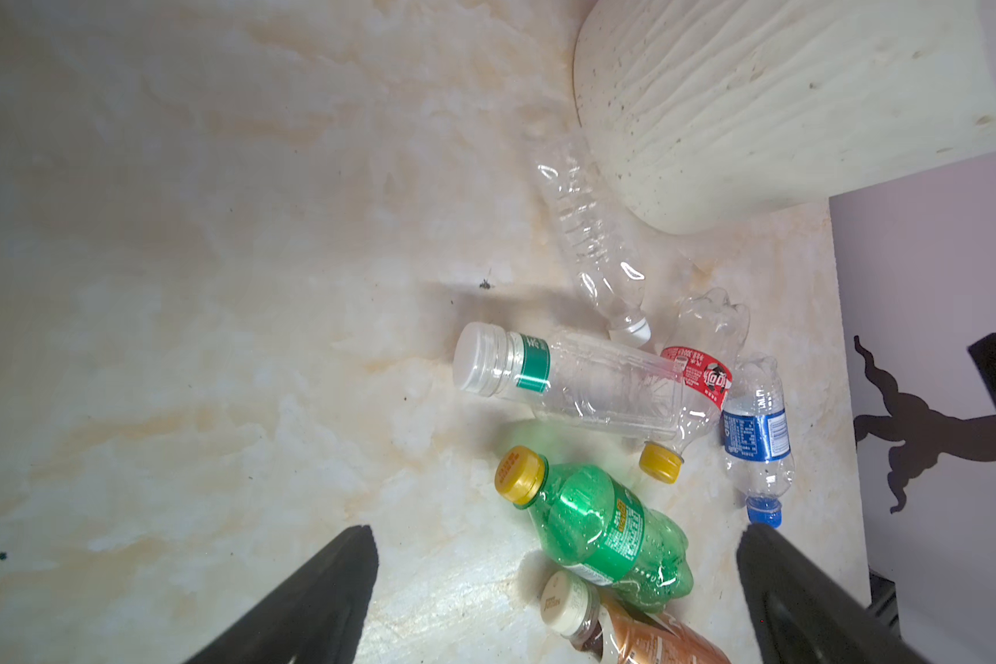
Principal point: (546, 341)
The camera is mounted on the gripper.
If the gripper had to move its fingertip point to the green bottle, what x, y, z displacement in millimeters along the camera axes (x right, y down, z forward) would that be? [33, 68, 140]
